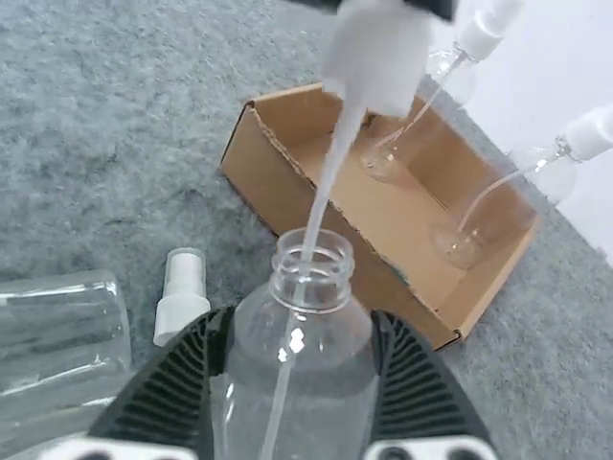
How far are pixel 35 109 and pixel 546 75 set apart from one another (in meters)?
0.41

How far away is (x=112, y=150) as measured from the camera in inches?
9.27

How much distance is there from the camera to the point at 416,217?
0.33 metres

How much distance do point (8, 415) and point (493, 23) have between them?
287mm

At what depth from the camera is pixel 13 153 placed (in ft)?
0.68

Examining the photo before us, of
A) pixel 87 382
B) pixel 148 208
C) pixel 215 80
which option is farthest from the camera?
pixel 215 80

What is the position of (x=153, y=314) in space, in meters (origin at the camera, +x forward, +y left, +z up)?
(0.197, 0.073, -0.038)

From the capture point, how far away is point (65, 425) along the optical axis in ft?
0.52

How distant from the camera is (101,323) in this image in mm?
184

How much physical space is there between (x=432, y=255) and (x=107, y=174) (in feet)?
0.71

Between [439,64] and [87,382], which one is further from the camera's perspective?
[439,64]

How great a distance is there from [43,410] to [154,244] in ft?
0.28

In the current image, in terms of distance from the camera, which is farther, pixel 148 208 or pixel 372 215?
pixel 372 215

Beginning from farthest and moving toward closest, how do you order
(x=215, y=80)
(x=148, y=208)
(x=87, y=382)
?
(x=215, y=80), (x=148, y=208), (x=87, y=382)

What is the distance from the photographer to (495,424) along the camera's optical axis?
25.4 centimetres

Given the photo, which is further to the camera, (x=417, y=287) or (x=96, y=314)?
(x=417, y=287)

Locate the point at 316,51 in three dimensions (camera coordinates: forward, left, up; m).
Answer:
(0.399, -0.001, 0.165)

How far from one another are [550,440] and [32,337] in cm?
28.8

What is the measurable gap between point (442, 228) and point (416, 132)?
75 mm

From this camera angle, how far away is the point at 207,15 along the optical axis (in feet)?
1.14

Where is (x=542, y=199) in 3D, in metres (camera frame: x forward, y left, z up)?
(0.268, -0.140, 0.019)

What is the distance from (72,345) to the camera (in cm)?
17.5

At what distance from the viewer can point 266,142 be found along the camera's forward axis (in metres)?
0.22
